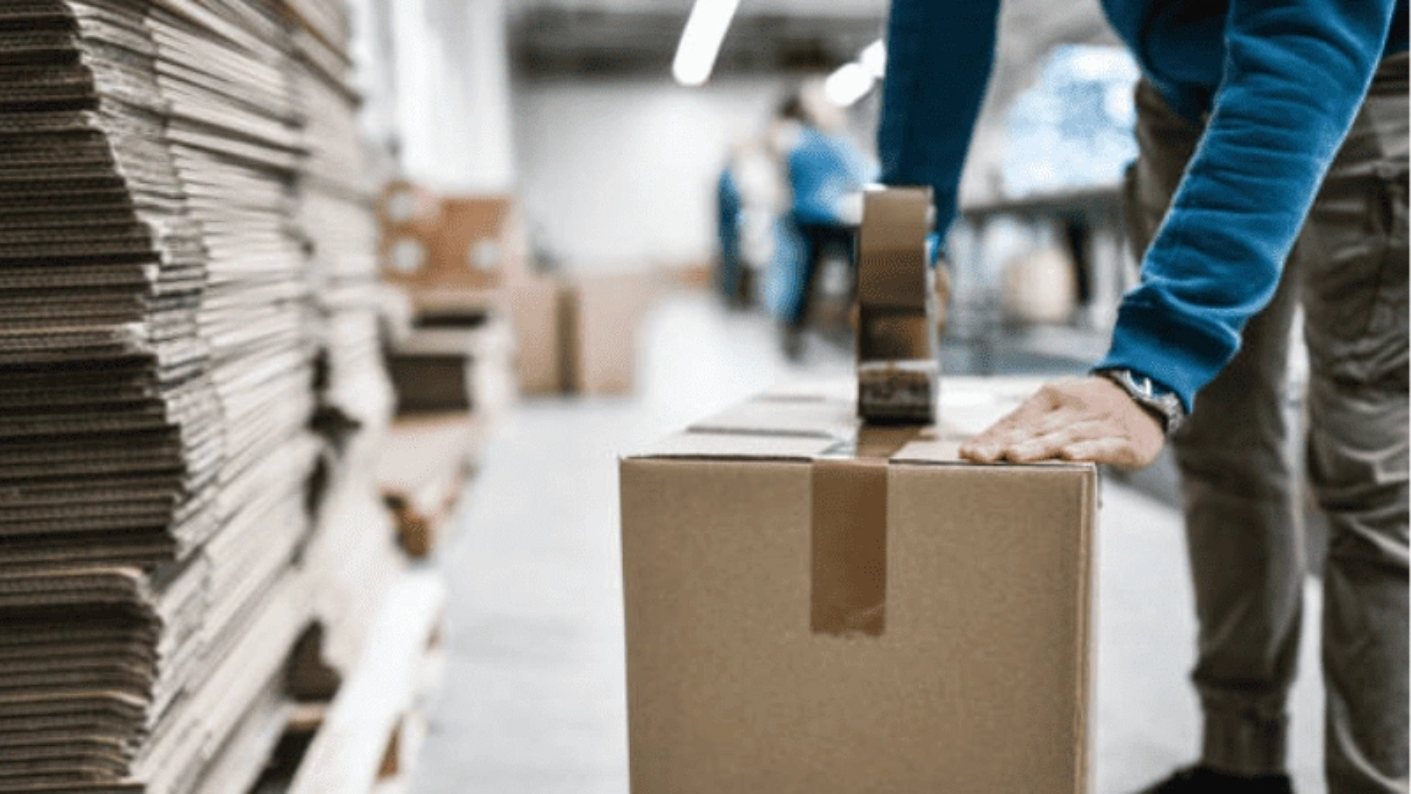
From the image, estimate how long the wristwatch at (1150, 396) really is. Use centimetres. About 6.3 centimetres.
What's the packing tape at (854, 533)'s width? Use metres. I'd put it at 0.049 metres.
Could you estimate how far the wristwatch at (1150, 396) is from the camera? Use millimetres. Estimated at 1036 millimetres.
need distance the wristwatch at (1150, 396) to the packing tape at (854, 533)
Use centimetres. The distance is about 21.8 centimetres.
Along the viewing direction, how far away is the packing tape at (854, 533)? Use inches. Depth: 40.1 inches.
